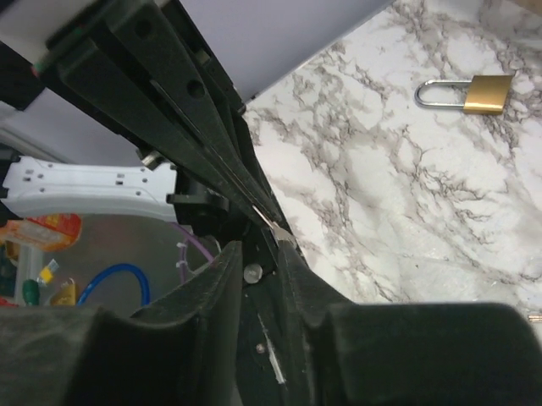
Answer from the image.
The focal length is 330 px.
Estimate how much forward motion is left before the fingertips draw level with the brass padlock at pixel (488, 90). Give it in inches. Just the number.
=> 12.0
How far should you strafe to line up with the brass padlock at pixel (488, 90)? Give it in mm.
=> right 287
